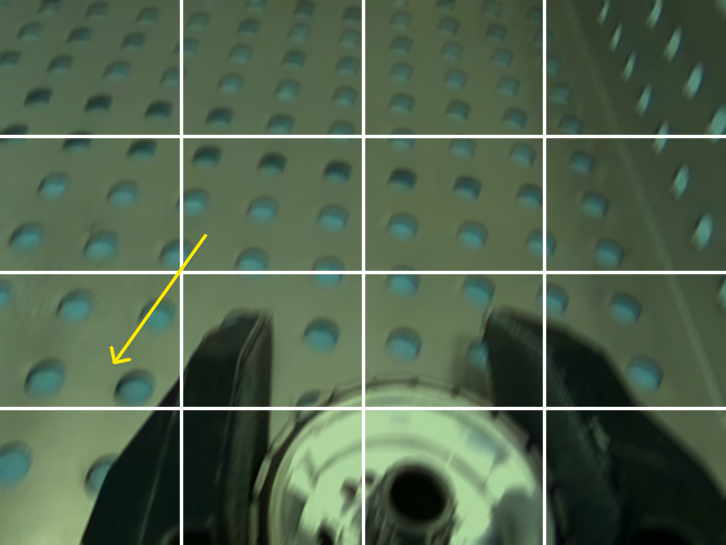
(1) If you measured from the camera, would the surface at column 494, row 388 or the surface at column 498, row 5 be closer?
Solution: The surface at column 494, row 388.
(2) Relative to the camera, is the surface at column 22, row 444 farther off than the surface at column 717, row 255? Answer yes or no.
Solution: No.
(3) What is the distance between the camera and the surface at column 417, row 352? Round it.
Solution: 0.13 meters.
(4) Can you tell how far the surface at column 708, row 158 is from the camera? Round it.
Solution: 0.14 meters.
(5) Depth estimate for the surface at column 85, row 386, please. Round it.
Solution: 0.11 meters.
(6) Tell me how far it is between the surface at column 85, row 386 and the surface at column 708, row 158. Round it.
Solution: 0.14 meters.
